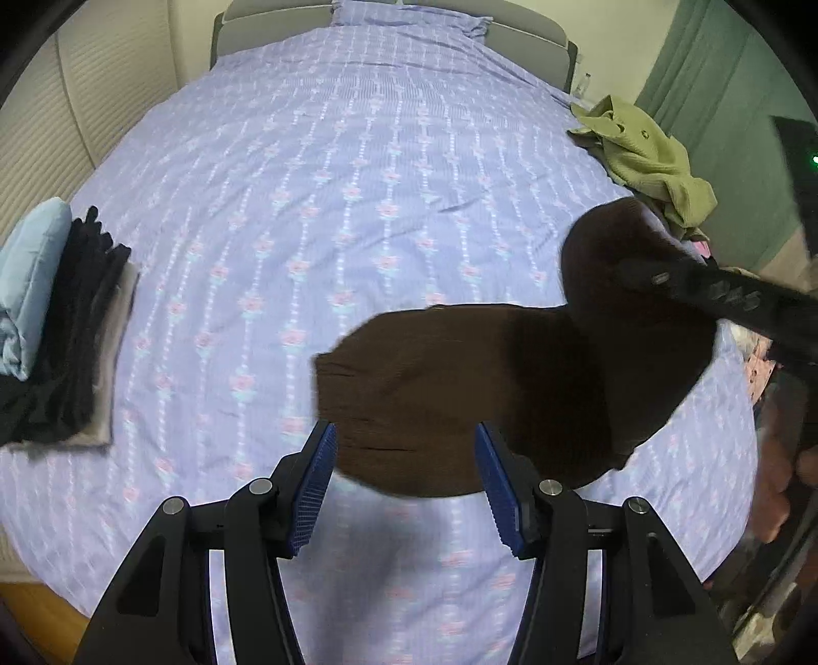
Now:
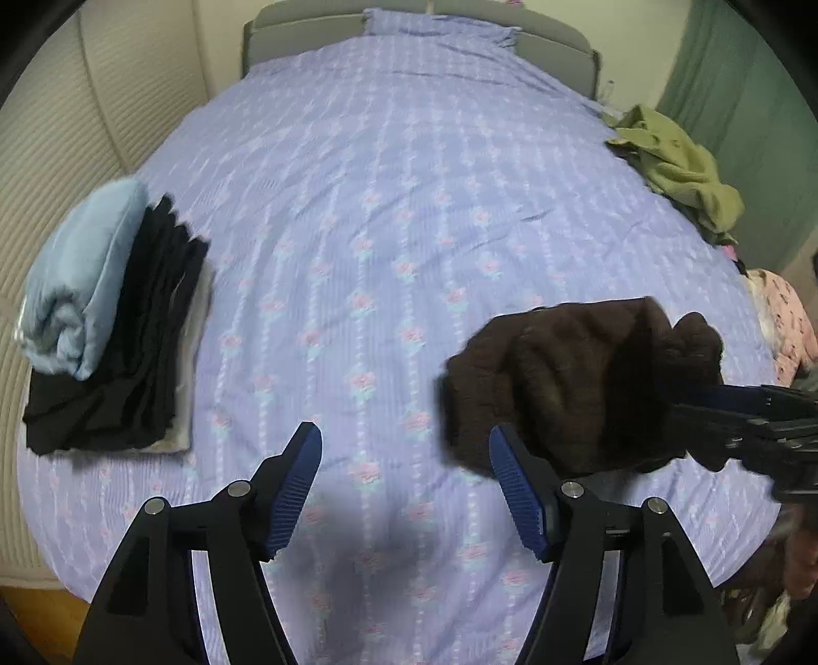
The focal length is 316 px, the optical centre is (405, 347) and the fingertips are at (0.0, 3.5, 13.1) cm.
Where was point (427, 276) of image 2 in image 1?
[319, 276]
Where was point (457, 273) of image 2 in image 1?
[350, 271]
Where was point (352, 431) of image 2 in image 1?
[235, 433]
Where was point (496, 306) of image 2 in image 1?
[388, 305]
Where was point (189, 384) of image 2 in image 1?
[109, 382]
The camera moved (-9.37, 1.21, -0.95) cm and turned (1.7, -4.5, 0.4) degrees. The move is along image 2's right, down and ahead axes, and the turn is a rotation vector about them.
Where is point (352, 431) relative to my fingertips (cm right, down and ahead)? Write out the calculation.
In image 1: (235, 433)
Lens distortion: too large to triangulate
Depth ≈ 28.1 cm
Right of the camera ≈ -4.8 cm
Down from the camera ≈ 7.8 cm
From the fingertips = (right, down, depth) − fingertips = (-4.8, 7.8, 28.1) − (0.0, 3.5, 13.1) = (-4.8, 4.3, 15.0) cm
Would closing now pinch that exact spot? no
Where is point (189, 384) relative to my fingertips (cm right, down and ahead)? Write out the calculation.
In image 1: (109, 382)
Lens distortion: too large to triangulate
Depth ≈ 27.6 cm
Right of the camera ≈ -22.8 cm
Down from the camera ≈ 3.9 cm
From the fingertips = (right, down, depth) − fingertips = (-22.8, 3.9, 27.6) − (0.0, 3.5, 13.1) = (-22.8, 0.4, 14.5) cm
Would closing now pinch that exact spot? no
